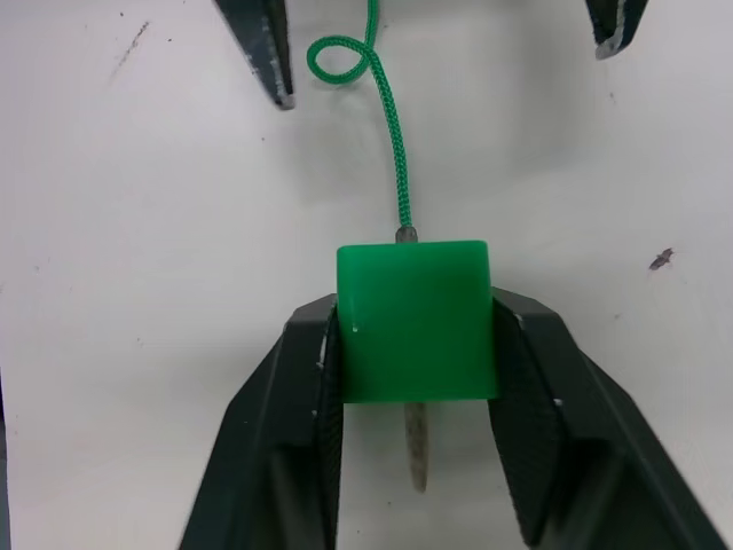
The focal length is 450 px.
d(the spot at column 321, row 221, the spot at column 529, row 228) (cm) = 5.3
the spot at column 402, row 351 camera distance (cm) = 8.0
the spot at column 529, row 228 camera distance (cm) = 11.4
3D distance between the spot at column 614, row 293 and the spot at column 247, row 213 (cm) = 9.5
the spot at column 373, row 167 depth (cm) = 11.8
